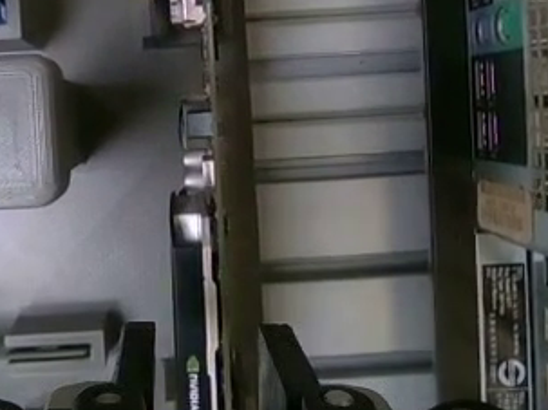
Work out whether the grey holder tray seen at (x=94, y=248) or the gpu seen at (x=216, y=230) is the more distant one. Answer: grey holder tray
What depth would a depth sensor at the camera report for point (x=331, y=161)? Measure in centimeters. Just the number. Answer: 28
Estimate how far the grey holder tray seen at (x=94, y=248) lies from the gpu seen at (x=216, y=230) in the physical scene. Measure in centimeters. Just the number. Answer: 8
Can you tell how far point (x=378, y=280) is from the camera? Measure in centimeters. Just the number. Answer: 29
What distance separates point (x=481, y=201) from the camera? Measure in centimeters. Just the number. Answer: 27
